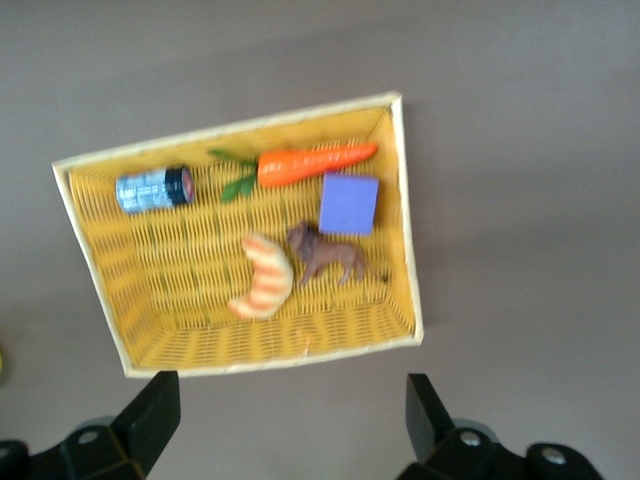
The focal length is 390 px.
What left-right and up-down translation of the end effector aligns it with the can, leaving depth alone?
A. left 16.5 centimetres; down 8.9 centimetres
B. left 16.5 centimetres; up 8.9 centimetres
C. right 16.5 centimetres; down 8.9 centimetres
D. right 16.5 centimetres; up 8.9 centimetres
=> B
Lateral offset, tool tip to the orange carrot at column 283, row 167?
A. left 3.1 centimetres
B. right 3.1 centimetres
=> A
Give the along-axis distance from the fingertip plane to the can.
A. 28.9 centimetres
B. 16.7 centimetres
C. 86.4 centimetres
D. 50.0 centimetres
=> A
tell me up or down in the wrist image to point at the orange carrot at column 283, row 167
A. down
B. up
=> B
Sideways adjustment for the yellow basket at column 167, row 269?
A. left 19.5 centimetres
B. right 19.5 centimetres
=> A
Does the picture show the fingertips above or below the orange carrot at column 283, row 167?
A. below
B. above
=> A
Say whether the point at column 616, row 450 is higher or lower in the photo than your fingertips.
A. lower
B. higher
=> A
